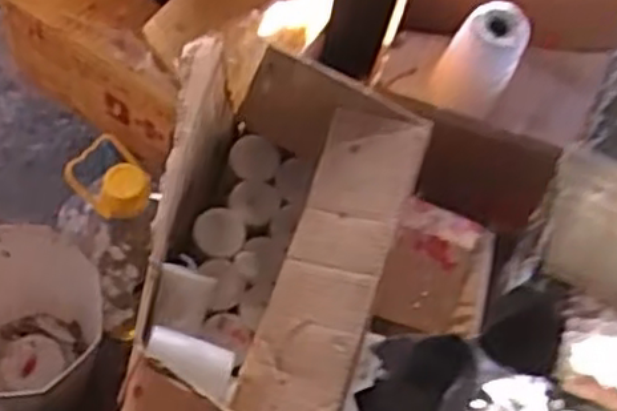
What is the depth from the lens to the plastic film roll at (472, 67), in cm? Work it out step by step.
Opposite edges: (510, 2), (453, 111)
Actual size across the view ≈ 16.3 cm
Size in the image = √((510 − 453)² + (111 − 2)²) = 123 px
Focal length ≈ 870 px
Distance = focal length × actual size / size in the image = 870 × 16.3 / 123 = 115.3 cm
